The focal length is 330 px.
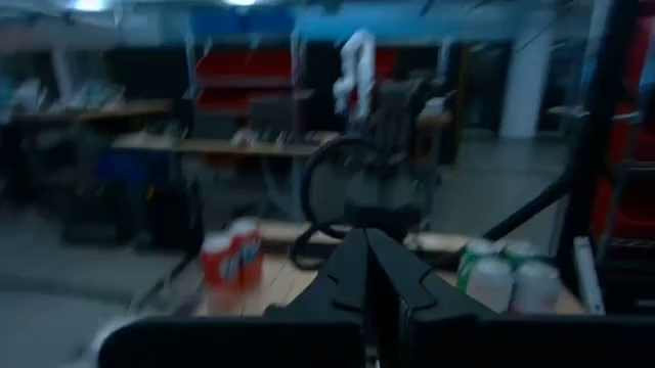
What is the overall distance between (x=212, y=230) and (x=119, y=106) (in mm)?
1709

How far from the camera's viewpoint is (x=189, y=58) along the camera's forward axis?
3644mm

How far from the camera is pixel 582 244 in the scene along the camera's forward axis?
2.155 ft

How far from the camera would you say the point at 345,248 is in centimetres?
8.9

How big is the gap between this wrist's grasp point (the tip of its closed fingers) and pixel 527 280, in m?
0.515

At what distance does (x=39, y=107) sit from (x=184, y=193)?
1.969 meters

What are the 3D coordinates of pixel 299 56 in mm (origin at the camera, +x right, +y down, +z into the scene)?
(-328, -1413, 3580)

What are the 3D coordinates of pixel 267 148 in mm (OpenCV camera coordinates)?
(-476, -295, 2544)

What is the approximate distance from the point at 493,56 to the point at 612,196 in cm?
373.5

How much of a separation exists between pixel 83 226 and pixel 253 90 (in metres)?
2.070

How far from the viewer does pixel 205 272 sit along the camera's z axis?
0.604 meters

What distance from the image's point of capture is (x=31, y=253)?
2.460m

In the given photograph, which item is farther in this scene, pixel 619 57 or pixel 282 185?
pixel 282 185

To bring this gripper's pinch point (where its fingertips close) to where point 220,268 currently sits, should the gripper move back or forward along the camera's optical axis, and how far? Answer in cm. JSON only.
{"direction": "forward", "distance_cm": 47.7}

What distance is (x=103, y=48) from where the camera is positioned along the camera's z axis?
3.637 m

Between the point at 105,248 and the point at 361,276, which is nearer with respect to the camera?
the point at 361,276

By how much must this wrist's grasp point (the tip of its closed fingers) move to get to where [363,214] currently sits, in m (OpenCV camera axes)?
(0.021, 0.005, 0.190)

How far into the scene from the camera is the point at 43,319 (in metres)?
1.786

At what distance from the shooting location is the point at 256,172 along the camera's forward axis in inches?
117.66

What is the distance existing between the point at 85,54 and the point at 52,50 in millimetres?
274

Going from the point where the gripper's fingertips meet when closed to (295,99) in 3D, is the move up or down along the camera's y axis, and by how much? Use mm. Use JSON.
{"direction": "up", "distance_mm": 876}

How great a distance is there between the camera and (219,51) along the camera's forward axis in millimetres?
3619

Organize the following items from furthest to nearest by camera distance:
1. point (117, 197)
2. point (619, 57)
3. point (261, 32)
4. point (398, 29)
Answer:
point (398, 29), point (261, 32), point (117, 197), point (619, 57)

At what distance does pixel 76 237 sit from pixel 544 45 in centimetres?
570.9

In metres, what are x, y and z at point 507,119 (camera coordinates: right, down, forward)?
(2.513, -0.965, 4.666)

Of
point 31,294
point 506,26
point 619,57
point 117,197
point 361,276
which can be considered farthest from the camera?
point 506,26

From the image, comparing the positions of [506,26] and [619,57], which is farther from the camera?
[506,26]
